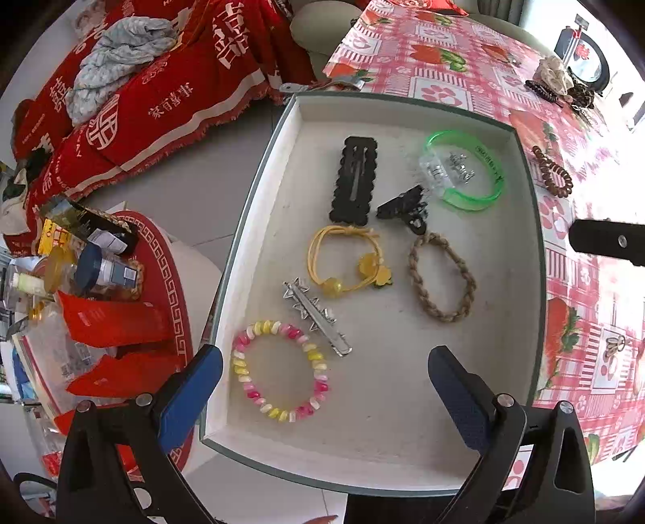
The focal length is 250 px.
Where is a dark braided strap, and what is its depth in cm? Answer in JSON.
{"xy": [433, 239], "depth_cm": 16.1}
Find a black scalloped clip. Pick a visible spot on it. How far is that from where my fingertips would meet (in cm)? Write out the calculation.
Where the fingertips would meet: pixel (324, 340), depth ≈ 13.1 cm
Black scalloped clip: pixel (354, 182), depth ≈ 17.7 cm
Forward = object depth − fingertip depth = 17.7 − 13.1 = 4.6 cm
Right of the fingertips ≈ 2.3 cm
Down from the fingertips ≈ -10.4 cm
Total distance = √(forward² + right² + down²) = √(4.6² + 2.3² + (-10.4)²) = 11.6 cm
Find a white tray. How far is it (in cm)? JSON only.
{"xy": [383, 433], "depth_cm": 13.9}
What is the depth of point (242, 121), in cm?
92.4
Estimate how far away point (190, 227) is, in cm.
85.4
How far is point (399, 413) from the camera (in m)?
0.141
